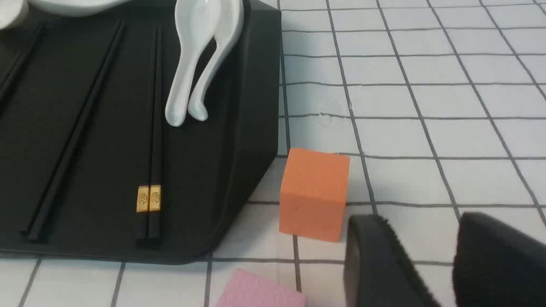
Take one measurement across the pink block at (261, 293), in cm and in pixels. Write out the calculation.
Real size ≈ 3.7 cm
Edge pixels: (222, 293), (302, 293)
Size in the image = 302 − 222 = 80 px
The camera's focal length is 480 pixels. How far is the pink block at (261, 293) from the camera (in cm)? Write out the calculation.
Distance = focal length × real size / size in the image = 480 × 3.7 / 80 = 22.2 cm
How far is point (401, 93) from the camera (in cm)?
37.4
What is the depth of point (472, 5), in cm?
46.0
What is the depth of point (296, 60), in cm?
41.8
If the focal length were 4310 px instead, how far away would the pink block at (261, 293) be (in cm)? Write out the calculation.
Distance = focal length × real size / size in the image = 4310 × 3.7 / 80 = 199.3 cm
